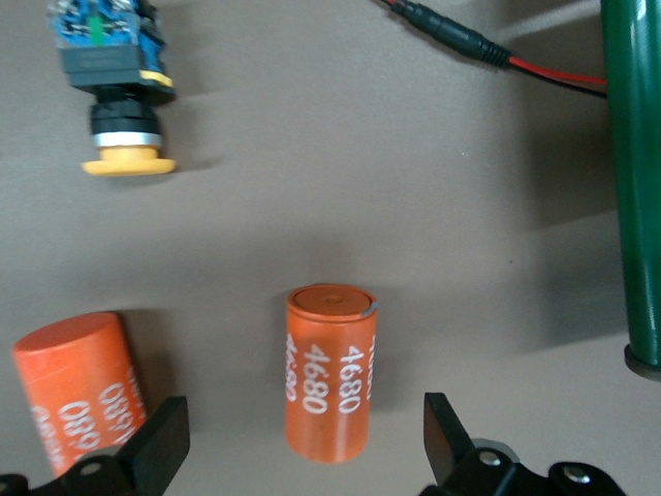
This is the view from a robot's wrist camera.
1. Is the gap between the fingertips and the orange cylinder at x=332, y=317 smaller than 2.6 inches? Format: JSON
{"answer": true}
